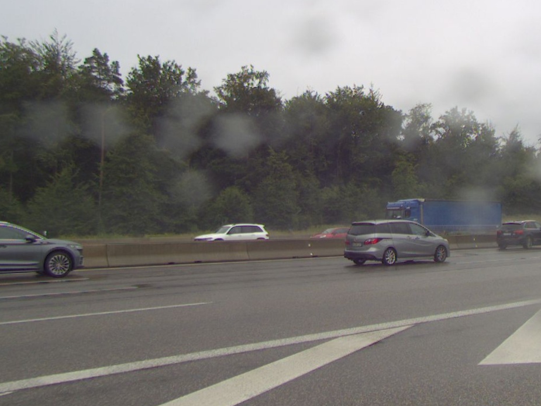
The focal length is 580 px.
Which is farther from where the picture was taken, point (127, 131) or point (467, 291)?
point (127, 131)

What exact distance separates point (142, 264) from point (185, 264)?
5.58 ft

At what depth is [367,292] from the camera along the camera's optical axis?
1079cm

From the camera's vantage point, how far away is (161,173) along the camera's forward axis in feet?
253

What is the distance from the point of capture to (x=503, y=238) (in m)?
32.3

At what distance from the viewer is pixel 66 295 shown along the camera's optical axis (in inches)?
463

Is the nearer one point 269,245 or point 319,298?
point 319,298

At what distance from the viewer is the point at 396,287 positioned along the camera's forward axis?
11.6m

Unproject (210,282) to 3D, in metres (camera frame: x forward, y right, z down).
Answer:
(13.55, -1.36, 1.78)

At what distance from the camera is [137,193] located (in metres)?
69.1

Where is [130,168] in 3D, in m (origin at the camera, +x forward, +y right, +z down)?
(70.56, -16.54, -4.02)

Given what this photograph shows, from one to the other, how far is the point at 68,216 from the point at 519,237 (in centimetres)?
4995

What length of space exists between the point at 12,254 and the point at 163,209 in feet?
199

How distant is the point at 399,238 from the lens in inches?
802

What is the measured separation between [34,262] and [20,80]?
235 ft

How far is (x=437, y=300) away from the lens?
9572 millimetres

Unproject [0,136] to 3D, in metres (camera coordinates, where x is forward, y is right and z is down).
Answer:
(82.42, -36.83, -8.76)

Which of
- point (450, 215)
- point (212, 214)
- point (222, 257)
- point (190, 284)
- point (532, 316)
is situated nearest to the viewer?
point (532, 316)

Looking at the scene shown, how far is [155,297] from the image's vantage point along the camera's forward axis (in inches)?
425

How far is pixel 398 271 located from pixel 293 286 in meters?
4.26

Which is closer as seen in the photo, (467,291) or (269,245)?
(467,291)

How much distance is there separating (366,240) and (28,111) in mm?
73108

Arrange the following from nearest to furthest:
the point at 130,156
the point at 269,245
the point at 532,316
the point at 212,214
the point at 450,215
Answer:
the point at 532,316 < the point at 269,245 < the point at 450,215 < the point at 130,156 < the point at 212,214
